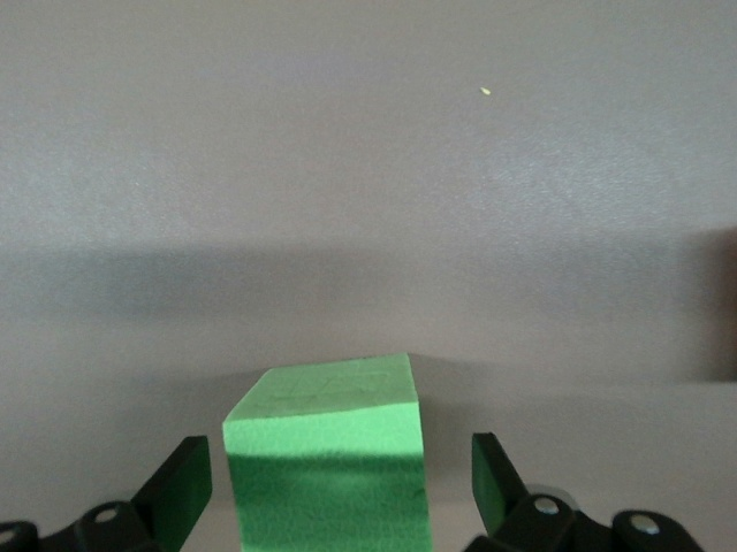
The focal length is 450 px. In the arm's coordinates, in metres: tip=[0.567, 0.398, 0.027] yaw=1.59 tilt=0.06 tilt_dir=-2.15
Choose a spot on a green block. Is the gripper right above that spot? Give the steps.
Green block: pixel (328, 461)
Where the gripper would land: (341, 439)
Error right in the picture ≈ 0.000 m
Error up in the picture ≈ 0.009 m (measured parallel to the ground, though from here the point appears below the landing spot)
Picture right, in the arm's axes = (cos(yaw), sin(yaw)) = (cos(1.59), sin(1.59)) = (-0.019, 1.000)
Picture up, in the arm's axes = (-sin(yaw), cos(yaw)) = (-1.000, -0.019)
Move = error right × picture right + error up × picture up = 0.000 × (-0.019, 1.000) + 0.009 × (-1.000, -0.019) = (-0.009, 0.000) m
Target = tip + move = (0.567, 0.398) + (-0.009, 0.000) = (0.558, 0.398) m
Length of the move = √((-0.009)² + 0.000²) = 0.009 m
Lined up (within 0.02 m)? 0.009 < 0.02, so yes
